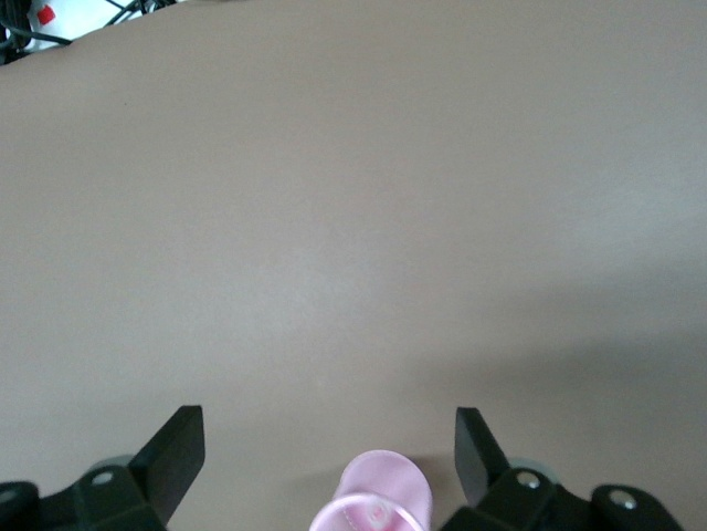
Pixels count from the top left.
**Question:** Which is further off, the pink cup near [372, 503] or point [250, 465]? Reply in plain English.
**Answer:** point [250, 465]

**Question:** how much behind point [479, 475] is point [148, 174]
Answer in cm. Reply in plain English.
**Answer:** Around 32.8 cm deeper.

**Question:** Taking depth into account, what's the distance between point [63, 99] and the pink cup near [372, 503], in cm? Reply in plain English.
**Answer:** ~51.8 cm

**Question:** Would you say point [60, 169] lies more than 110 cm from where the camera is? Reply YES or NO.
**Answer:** NO

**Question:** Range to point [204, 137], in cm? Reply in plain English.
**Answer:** 43.7 cm.

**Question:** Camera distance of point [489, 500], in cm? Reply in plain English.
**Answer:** Looks like 9.5 cm.

